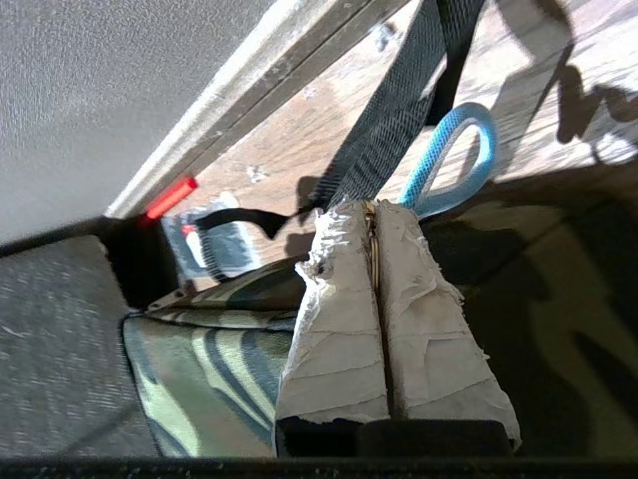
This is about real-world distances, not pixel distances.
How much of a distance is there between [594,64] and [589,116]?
2.4 centimetres

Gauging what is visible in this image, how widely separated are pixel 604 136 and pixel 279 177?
0.27 m

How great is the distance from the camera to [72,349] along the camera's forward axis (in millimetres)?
545

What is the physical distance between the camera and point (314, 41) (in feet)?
0.86

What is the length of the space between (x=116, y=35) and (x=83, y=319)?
1.485 ft

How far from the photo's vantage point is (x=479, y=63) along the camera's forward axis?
0.774 feet

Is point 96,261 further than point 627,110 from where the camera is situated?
Yes

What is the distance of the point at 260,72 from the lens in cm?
28.4

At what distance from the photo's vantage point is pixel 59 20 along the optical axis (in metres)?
0.18

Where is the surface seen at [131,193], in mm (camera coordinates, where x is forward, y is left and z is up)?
(537, 232, 57)

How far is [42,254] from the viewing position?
1.798ft

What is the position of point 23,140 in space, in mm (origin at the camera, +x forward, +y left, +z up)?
(285, 194, 65)

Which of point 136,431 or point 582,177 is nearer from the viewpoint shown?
point 582,177

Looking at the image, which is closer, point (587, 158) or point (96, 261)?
point (587, 158)

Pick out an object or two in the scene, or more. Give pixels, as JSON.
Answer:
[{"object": "black webbing strap", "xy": [385, 134]}]

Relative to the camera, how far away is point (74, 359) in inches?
21.42

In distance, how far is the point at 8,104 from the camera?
0.23 metres

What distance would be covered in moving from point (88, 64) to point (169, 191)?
34.5 centimetres
